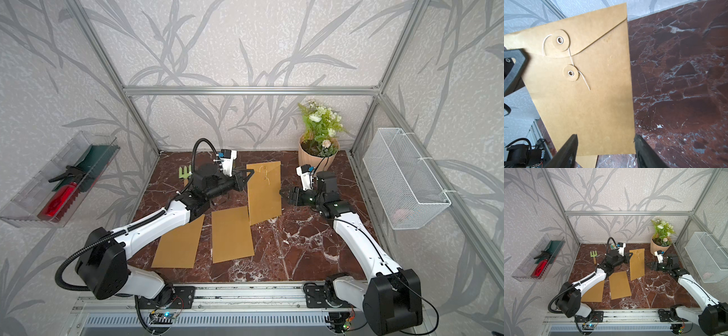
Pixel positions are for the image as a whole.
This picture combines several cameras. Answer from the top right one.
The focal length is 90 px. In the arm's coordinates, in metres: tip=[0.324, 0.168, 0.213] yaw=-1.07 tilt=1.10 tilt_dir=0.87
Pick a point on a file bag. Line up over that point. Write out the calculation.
File bag: pixel (584, 94)
Going straight down, the gripper lands at: (652, 141)
Offset right in the image ≈ -0.044 m
Offset up in the image ≈ 0.057 m
Image right, in the arm's axes = (cos(yaw), sin(yaw)) = (cos(-1.07), sin(-1.07)) = (0.480, -0.877)
Image up, in the arm's axes = (-sin(yaw), cos(yaw)) = (0.877, 0.480)
Move = offset right · image right + offset up · image up = -0.044 · (0.480, -0.877) + 0.057 · (0.877, 0.480) = (0.029, 0.066) m
Goal = tip + move = (0.324, 0.168) + (0.029, 0.066) = (0.353, 0.234) m
Distance to move = √(0.029² + 0.066²) = 0.072 m
Lined up to begin with (within 0.02 m)? 0.072 ≥ 0.02, so no
